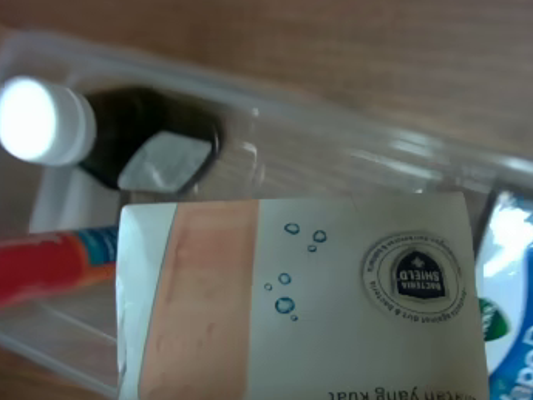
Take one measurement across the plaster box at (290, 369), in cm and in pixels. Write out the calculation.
Actual size ≈ 6.0 cm
Opposite edges: (119, 369), (485, 369)
Size in the image = 485 - 119 = 366 px
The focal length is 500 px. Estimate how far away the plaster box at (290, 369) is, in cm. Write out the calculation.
Depth = focal length × actual size / size in the image = 500 × 6.0 / 366 = 8.2 cm
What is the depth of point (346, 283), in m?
0.088
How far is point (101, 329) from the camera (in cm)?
32.3
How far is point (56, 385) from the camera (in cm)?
34.0
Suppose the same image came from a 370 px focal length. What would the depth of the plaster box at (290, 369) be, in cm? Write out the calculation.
Depth = focal length × actual size / size in the image = 370 × 6.0 / 366 = 6.1 cm
